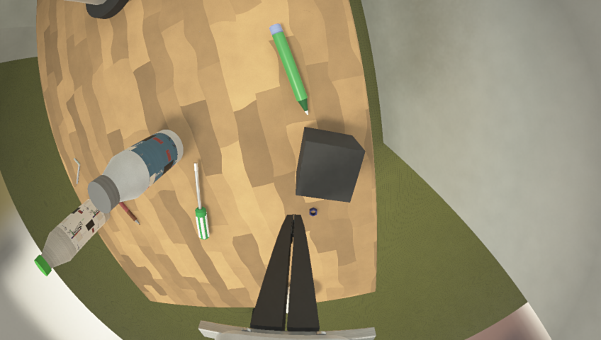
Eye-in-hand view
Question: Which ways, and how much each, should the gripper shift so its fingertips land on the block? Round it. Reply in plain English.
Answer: Roughly 0.03 meters to the right, 0.04 meters up and 0.03 meters forward.

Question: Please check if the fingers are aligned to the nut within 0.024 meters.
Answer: no

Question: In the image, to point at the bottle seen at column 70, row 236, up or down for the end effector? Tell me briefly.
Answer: Should be down.

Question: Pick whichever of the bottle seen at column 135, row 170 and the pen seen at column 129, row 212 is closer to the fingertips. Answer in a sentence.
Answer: The bottle is nearer.

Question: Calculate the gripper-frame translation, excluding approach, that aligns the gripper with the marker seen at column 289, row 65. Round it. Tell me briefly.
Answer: Approximately 0.01 meters to the left and 0.12 meters up.

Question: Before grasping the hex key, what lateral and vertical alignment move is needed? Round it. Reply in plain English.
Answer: Needs 0.38 meters to the left and 0.01 meters up to point at the hex key.

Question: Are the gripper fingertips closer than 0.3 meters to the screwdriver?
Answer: yes

